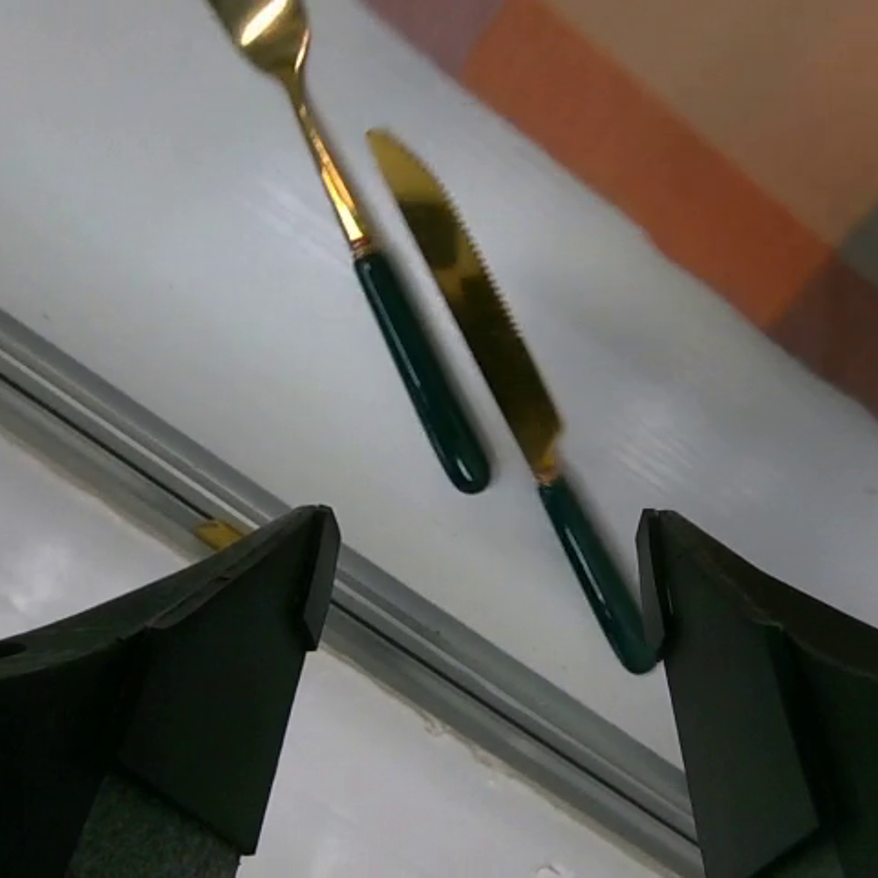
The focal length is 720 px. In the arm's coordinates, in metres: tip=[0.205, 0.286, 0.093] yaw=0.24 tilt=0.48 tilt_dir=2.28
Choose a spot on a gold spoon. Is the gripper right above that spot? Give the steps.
Gold spoon: at (266, 28)
Where the gripper would land: (556, 384)
Gap right in the image ≈ -0.082 m
Gap up in the image ≈ 0.098 m
Image right, in the arm's axes = (cos(yaw), sin(yaw)) = (cos(0.24), sin(0.24)) = (0.971, 0.238)
Image up, in the arm's axes = (-sin(yaw), cos(yaw)) = (-0.238, 0.971)
Move = gap right × image right + gap up × image up = -0.082 × (0.971, 0.238) + 0.098 × (-0.238, 0.971) = (-0.103, 0.076) m
New position = tip + move = (0.205, 0.286) + (-0.103, 0.076) = (0.102, 0.362) m
Distance to move = √((-0.103)² + 0.076²) = 0.128 m
Lined up (within 0.02 m)? 0.128 ≥ 0.02, so no
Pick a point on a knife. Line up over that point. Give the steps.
Knife: at (465, 282)
Where the gripper would land: (556, 384)
Gap right in the image ≈ -0.028 m
Gap up in the image ≈ 0.030 m
Image right, in the arm's axes = (cos(yaw), sin(yaw)) = (cos(0.24), sin(0.24)) = (0.971, 0.238)
Image up, in the arm's axes = (-sin(yaw), cos(yaw)) = (-0.238, 0.971)
Move = gap right × image right + gap up × image up = -0.028 × (0.971, 0.238) + 0.030 × (-0.238, 0.971) = (-0.034, 0.022) m
New position = tip + move = (0.205, 0.286) + (-0.034, 0.022) = (0.171, 0.308) m
Distance to move = √((-0.034)² + 0.022²) = 0.040 m
Lined up already (within 0.02 m)? 0.040 ≥ 0.02, so no
